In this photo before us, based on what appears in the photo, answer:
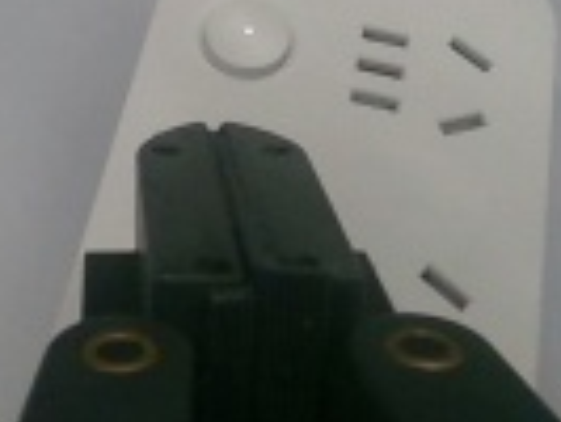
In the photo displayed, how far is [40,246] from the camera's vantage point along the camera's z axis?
167 mm

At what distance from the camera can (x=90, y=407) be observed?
0.064 m

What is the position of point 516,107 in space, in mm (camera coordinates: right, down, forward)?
(37, -17, 158)

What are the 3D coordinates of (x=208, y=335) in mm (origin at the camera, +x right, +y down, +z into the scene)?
(-6, 10, 74)

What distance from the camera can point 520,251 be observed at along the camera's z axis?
0.147 metres

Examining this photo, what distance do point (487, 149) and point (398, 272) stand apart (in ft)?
0.088

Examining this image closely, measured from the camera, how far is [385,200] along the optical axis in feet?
0.480

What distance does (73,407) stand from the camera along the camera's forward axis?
0.063m

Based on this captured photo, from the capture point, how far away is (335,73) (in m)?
0.155

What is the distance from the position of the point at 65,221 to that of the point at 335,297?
10.5 cm

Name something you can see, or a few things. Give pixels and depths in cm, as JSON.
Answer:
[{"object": "strip", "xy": [487, 162], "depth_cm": 15.2}, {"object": "round white button", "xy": [246, 35], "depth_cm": 15.3}]

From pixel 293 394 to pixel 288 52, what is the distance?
8.8 cm

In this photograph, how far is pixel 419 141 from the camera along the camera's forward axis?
15.2 centimetres

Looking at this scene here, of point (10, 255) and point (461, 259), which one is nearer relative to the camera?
point (461, 259)

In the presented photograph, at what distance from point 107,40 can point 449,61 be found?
7.0 cm

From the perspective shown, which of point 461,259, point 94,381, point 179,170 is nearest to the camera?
point 94,381

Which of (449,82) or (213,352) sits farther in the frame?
(449,82)

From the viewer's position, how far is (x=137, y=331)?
0.234 feet
